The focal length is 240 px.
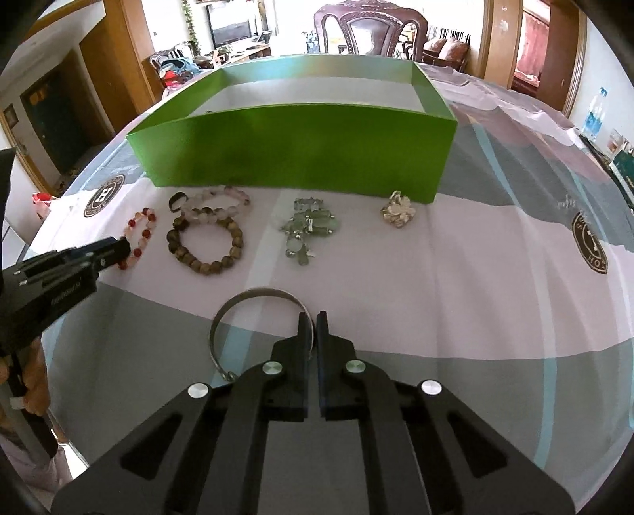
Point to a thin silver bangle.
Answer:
[253,294]

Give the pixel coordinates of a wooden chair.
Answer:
(368,27)

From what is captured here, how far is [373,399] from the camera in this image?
2.42 inches

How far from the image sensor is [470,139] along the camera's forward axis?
0.747ft

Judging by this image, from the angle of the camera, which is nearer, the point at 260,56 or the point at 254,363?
the point at 254,363

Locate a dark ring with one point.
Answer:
(175,199)

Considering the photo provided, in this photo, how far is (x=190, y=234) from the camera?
0.579ft

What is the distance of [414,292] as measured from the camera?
0.445 ft

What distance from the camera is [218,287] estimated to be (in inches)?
5.86

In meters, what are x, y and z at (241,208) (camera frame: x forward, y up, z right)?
(0.185, 0.039, -0.058)

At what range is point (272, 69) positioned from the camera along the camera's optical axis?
26.1cm

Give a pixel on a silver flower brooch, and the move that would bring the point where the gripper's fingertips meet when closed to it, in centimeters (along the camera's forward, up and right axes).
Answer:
(398, 210), offset (3.4, 7.0, 5.8)

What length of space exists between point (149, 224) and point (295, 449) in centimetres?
21.4

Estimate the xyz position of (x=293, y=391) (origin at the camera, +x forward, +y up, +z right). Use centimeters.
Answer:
(7.0, -4.4, -0.7)

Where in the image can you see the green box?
[293,146]

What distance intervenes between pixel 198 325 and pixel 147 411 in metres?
0.071

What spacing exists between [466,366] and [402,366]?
40 mm

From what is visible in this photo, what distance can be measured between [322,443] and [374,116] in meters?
0.180

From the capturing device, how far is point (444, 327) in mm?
121

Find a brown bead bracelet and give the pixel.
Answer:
[205, 267]

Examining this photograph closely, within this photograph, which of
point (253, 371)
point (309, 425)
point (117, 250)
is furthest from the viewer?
point (117, 250)

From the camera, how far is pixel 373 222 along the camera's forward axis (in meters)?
0.167

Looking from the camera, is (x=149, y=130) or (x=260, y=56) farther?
(x=260, y=56)
